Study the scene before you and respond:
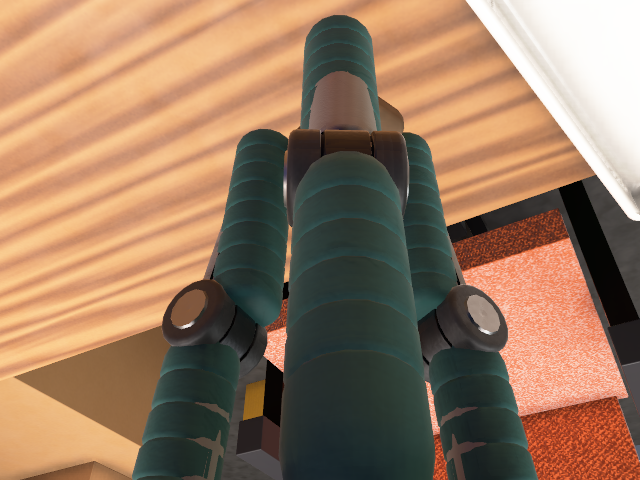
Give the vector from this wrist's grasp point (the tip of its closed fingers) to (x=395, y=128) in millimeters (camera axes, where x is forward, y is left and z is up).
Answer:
(1, -13, 5)

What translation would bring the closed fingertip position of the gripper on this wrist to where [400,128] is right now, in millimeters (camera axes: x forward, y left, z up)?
(2, -14, 5)

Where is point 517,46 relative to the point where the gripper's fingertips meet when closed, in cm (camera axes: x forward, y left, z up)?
(15.9, -9.1, 7.4)

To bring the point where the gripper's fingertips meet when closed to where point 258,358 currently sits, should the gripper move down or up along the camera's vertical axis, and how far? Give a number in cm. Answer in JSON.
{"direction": "down", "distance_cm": 4.1}

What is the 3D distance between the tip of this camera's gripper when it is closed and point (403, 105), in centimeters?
22.6

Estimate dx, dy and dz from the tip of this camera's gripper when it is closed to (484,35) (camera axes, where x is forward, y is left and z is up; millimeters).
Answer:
(182, -82, 87)

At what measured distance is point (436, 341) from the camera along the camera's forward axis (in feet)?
0.356

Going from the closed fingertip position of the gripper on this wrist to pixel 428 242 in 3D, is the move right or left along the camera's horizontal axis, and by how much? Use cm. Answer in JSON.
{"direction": "right", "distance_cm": 1.8}

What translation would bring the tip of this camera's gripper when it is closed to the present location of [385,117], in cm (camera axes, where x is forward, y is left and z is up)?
(0.0, -1.1, 0.7)

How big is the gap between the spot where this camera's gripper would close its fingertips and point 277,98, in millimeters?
222

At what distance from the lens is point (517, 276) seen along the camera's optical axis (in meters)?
0.890

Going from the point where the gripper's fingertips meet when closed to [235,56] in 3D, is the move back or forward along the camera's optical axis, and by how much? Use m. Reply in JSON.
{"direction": "forward", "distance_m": 0.192}

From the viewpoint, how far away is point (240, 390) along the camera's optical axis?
2145 millimetres

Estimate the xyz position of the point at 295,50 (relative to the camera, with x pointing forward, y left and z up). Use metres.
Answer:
(0.319, 0.013, 0.100)

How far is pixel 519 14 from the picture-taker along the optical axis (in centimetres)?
29.9

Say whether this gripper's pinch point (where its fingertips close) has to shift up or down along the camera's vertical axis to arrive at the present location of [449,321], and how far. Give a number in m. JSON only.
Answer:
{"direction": "down", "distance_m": 0.033}

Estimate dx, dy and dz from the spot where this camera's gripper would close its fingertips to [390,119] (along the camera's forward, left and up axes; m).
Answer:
(0.001, -0.012, 0.007)
